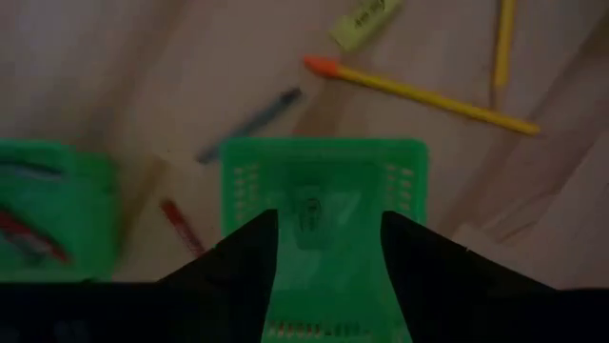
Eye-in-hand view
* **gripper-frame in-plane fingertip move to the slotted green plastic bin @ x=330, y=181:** right: 0.7cm / down: 2.7cm
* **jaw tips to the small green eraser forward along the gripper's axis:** 13.2cm
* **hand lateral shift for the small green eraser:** right: 2.3cm
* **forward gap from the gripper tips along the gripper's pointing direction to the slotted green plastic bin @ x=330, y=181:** 11.4cm
